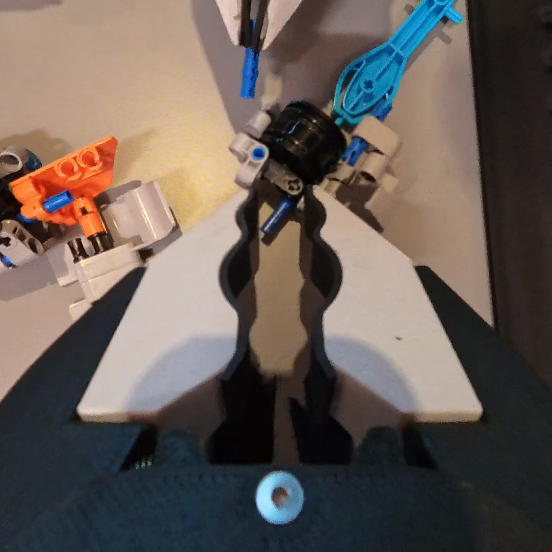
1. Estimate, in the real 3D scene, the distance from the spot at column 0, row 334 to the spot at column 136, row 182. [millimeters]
78 millimetres.
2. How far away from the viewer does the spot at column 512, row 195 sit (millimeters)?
163 millimetres.
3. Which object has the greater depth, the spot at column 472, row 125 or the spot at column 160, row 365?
The spot at column 472, row 125.
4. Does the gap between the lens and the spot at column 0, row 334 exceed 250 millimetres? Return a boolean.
False
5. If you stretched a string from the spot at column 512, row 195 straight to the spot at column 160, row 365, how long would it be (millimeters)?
161 millimetres.
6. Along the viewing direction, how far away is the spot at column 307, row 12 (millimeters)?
169 millimetres.
